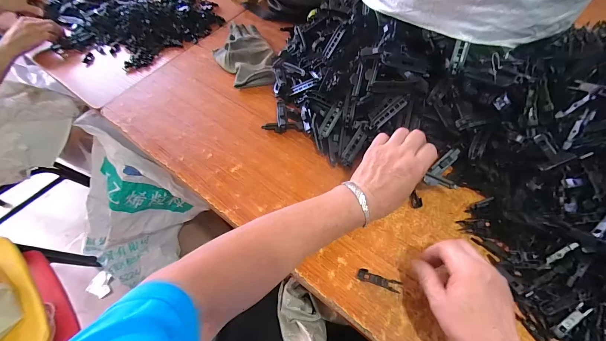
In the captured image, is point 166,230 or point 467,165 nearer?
point 467,165

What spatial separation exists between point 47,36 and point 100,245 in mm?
637

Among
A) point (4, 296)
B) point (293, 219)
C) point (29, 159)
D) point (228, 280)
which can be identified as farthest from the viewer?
point (29, 159)

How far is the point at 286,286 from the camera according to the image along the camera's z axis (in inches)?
20.14

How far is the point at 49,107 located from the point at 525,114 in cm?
113.6

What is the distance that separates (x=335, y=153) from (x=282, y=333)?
1.011ft

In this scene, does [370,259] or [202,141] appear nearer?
[370,259]

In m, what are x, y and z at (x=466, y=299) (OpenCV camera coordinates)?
(0.161, 0.127, 0.286)

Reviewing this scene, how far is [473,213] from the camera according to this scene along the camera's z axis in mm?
416

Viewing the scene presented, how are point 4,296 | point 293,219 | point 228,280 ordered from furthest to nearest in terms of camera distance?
1. point 4,296
2. point 293,219
3. point 228,280

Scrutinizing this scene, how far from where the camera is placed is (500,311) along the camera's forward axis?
0.28m

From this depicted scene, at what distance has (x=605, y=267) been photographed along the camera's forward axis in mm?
330

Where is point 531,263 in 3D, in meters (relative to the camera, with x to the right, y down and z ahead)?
(0.280, 0.114, 0.357)

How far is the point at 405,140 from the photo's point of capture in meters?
0.39

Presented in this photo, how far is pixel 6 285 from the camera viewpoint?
0.58 m

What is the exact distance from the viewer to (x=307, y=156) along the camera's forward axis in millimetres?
502

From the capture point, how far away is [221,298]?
0.850ft

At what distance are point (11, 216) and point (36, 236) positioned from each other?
0.385 feet

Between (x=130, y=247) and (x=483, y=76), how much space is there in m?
1.10

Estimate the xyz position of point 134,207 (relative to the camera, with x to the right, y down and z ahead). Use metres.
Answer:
(-0.475, 0.106, 0.822)

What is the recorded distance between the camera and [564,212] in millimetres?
356

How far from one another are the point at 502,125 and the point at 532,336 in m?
0.27

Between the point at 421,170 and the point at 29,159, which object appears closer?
the point at 421,170
